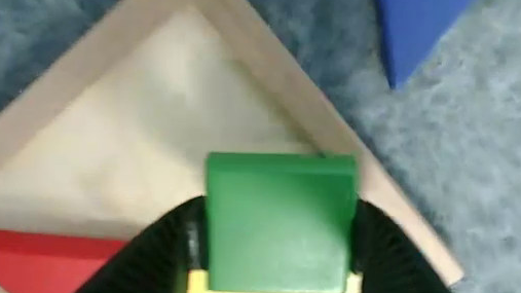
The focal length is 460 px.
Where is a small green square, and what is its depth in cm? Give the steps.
Pixel: (280, 210)
Opposite edges: (208, 222), (350, 224)
Size in the image = √((350 − 208)² + (224 − 222)²) = 142 px
Physical size ≈ 3.5 cm
Distance = focal length × physical size ÷ size in the image = 460 × 3.5 ÷ 142 = 11.3 cm
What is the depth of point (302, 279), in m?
0.117
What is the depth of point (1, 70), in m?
0.126
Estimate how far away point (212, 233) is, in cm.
11.5
